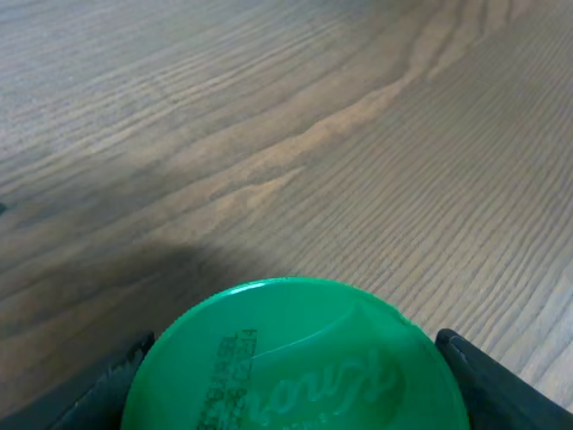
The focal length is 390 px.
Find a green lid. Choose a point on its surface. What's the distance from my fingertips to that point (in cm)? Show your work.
Where the fingertips would meet: at (284, 352), depth ~ 9.5 cm
Green lid: at (294, 354), depth ~ 8.0 cm
Forward = object depth - fingertip depth = 8.0 - 9.5 = -1.5 cm
Right of the fingertips ~ 0.2 cm
Down from the fingertips ~ -0.5 cm
Total distance = sqrt(forward**2 + right**2 + down**2) = sqrt((-1.5)**2 + 0.2**2 + (-0.5)**2) = 1.6 cm
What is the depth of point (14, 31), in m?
0.241
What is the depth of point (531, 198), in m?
0.247
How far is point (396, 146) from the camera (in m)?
0.250
